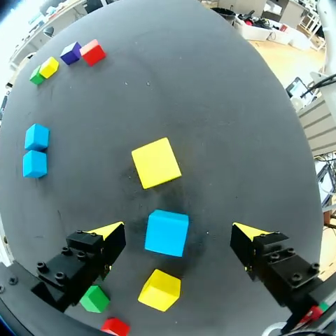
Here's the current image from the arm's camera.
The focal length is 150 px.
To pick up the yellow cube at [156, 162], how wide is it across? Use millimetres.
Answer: 30 millimetres
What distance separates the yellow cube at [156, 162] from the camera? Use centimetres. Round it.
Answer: 11 centimetres
